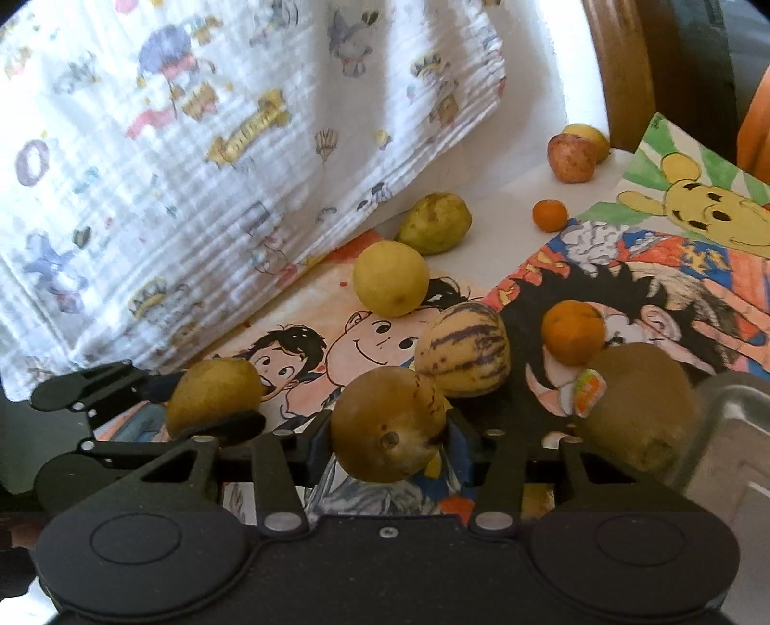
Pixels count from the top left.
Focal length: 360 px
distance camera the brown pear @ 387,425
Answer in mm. 117 mm.
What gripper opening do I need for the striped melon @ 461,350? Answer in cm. 4.9 cm.
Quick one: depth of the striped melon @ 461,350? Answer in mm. 167 mm.
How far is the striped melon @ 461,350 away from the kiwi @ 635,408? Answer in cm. 8.4 cm.
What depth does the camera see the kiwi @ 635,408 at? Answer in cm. 11.0 cm.
